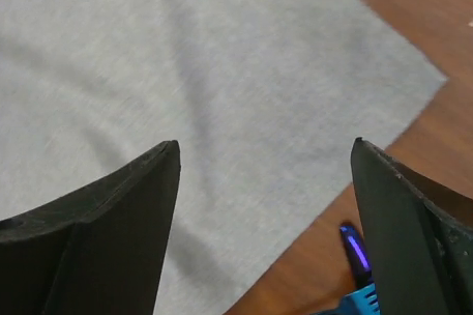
(1) To get the cloth at (x=118, y=10) more centred, should the arm rotate the camera a bit left? Answer in JSON.
Solution: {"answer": "yes"}
(2) Nudging the cloth at (x=118, y=10) so it sits further from the image's vertical centre line means moving it which way, left or right? Answer in JSON.
Solution: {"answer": "left"}
